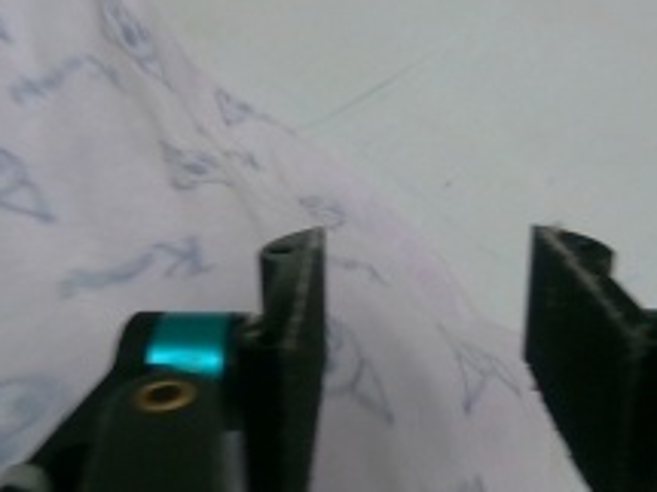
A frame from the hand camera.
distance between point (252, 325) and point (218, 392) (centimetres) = 1
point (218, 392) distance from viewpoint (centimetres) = 7
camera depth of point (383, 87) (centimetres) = 29
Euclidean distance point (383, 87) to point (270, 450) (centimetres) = 24
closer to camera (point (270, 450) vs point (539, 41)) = point (270, 450)
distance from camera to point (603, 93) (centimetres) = 28
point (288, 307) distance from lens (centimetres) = 8
